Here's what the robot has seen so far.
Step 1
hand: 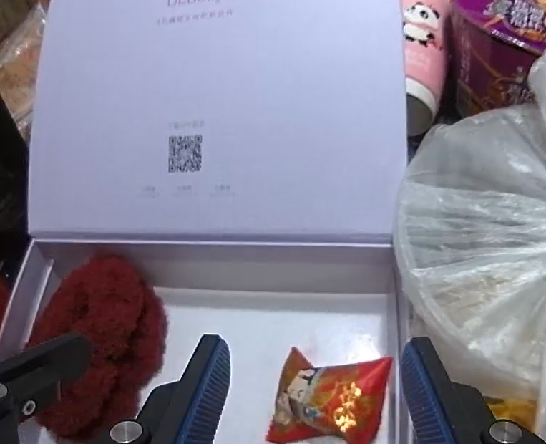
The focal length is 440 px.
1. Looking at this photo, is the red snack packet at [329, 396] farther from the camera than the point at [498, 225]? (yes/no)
Yes.
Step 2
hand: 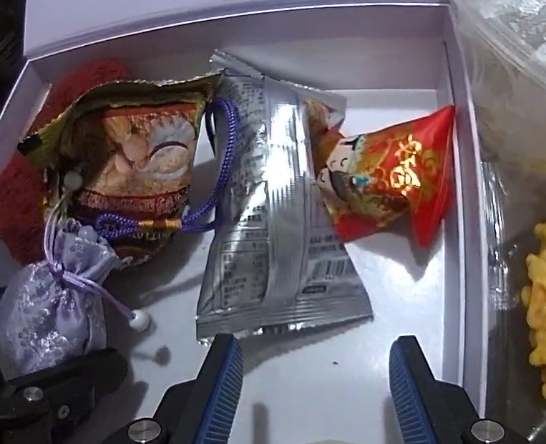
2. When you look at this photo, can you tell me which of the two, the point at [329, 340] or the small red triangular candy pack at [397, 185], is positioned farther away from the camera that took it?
The point at [329, 340].
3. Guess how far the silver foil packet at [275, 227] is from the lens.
14.5 cm.
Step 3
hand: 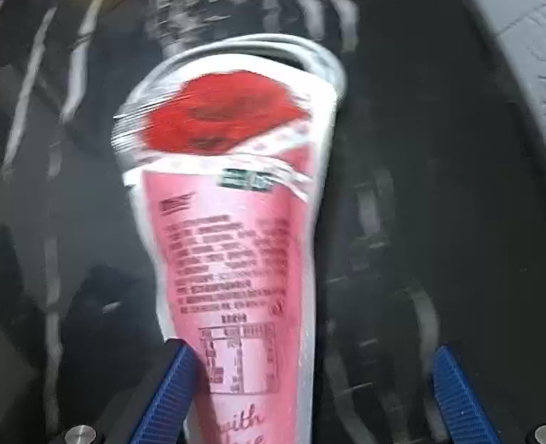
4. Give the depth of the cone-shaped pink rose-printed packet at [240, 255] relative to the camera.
12.8 cm.
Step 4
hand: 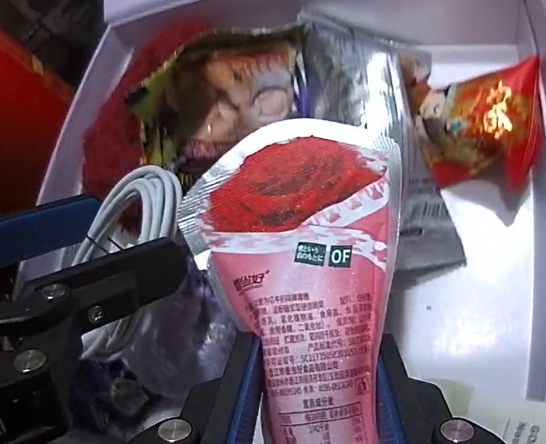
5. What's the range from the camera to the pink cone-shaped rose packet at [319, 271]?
11.8 cm.
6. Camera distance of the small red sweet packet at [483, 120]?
13.8 cm.
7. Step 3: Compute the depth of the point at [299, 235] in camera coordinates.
13.4 cm.
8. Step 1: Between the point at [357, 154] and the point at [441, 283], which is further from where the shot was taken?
The point at [357, 154].
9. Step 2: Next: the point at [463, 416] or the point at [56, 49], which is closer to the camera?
The point at [463, 416].
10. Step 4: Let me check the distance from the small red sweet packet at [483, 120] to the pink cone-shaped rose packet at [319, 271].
8.0 cm.
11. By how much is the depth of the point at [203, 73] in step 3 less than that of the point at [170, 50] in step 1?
6.6 cm.
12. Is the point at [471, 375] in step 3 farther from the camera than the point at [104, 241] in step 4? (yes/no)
No.
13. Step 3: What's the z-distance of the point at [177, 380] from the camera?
10.2 cm.
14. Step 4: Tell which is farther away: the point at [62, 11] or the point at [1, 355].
The point at [62, 11].
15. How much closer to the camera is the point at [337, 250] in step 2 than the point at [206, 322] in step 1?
10.3 cm.
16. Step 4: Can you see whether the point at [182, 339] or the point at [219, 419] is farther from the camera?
The point at [182, 339].
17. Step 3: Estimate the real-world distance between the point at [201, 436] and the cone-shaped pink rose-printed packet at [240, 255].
5.4 cm.
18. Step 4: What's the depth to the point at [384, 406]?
9.1 cm.
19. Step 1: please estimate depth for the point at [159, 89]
22.7 cm.
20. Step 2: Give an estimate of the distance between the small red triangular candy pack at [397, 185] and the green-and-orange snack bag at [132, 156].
9.6 cm.
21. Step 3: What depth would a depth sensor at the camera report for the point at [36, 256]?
15.1 cm.
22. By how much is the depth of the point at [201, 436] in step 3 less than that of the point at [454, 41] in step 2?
3.1 cm.
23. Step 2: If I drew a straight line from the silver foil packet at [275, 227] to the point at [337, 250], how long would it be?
2.5 cm.
